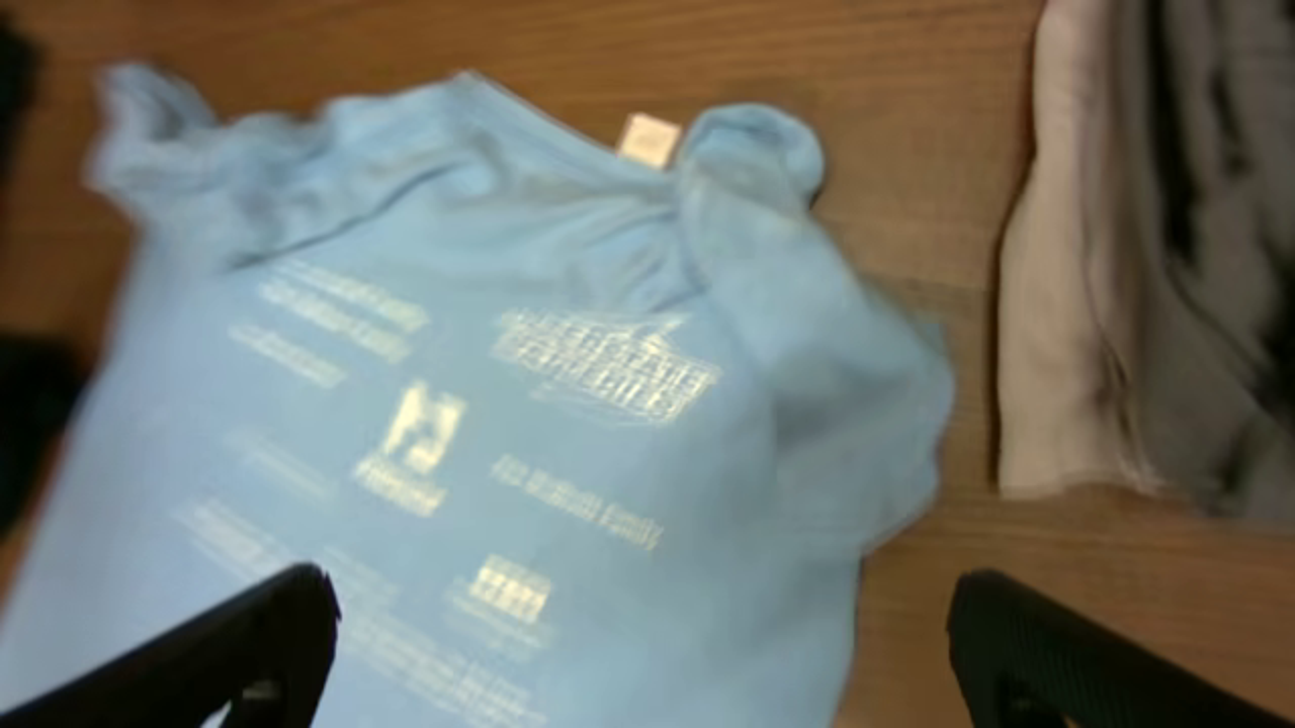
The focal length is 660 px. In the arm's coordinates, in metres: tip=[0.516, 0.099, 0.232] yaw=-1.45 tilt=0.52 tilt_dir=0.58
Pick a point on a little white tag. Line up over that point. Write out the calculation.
Little white tag: at (650, 134)
Spot straight below the gripper: (760, 450)
Error right in the picture ≈ -0.057 m
Error up in the picture ≈ 0.161 m
Picture right, in the arm's axes = (cos(yaw), sin(yaw)) = (cos(-1.45), sin(-1.45)) = (0.121, -0.993)
Picture up, in the arm's axes = (-sin(yaw), cos(yaw)) = (0.993, 0.121)
Move = error right × picture right + error up × picture up = -0.057 × (0.121, -0.993) + 0.161 × (0.993, 0.121) = (0.153, 0.076) m
New position = tip + move = (0.516, 0.099) + (0.153, 0.076) = (0.669, 0.175) m
Distance to move = √(0.153² + 0.076²) = 0.171 m
Lined up before moving (within 0.02 m)? 0.171 ≥ 0.02, so no
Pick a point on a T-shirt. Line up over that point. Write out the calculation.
T-shirt: at (514, 377)
Spot straight below the gripper: (760, 450)
Error right in the picture ≈ -0.133 m
Error up in the picture ≈ 0.034 m
Picture right, in the arm's axes = (cos(yaw), sin(yaw)) = (cos(-1.45), sin(-1.45)) = (0.121, -0.993)
Picture up, in the arm's axes = (-sin(yaw), cos(yaw)) = (0.993, 0.121)
Move = error right × picture right + error up × picture up = -0.133 × (0.121, -0.993) + 0.034 × (0.993, 0.121) = (0.018, 0.136) m
New position = tip + move = (0.516, 0.099) + (0.018, 0.136) = (0.534, 0.235) m
Distance to move = √(0.018² + 0.136²) = 0.137 m
Lined up before moving (within 0.02 m)? 0.137 ≥ 0.02, so no
